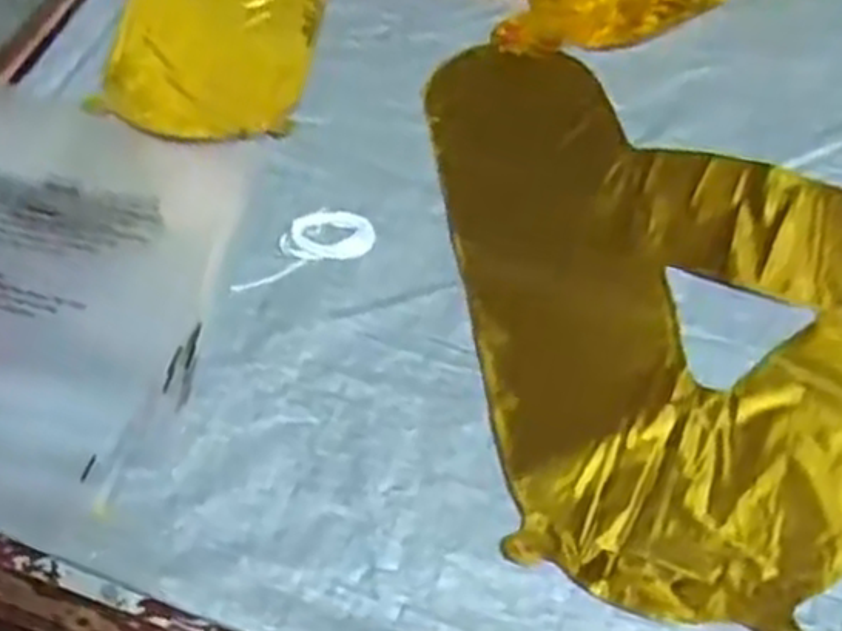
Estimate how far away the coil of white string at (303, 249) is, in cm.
52.4
